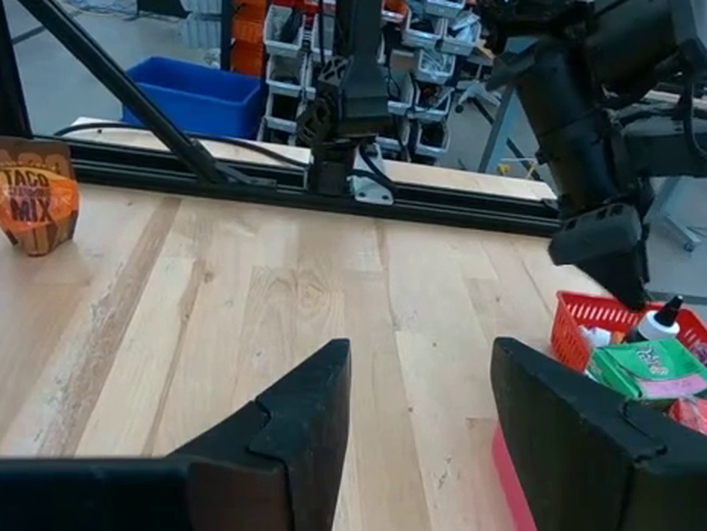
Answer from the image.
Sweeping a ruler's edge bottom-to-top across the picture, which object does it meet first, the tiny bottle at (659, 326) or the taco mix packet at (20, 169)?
The tiny bottle
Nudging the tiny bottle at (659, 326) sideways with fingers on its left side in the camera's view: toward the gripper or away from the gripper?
Away from the gripper
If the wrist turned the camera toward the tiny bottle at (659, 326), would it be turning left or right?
Right
